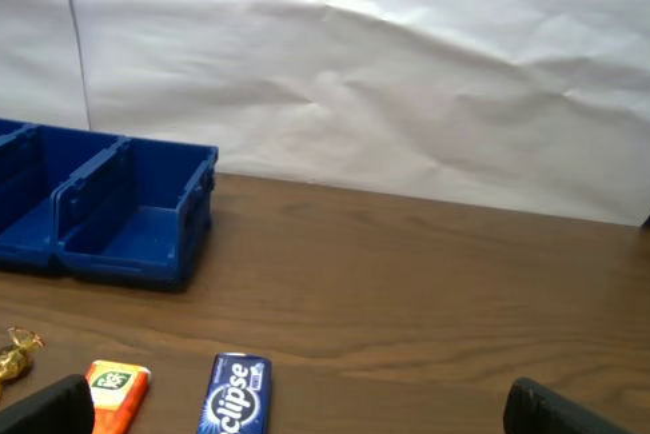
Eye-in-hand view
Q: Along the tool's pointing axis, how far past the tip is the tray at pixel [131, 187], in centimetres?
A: 36.2cm
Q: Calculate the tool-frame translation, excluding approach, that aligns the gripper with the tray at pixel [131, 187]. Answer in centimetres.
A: 18.9cm to the left, then 9.3cm down
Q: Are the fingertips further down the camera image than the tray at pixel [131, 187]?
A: yes
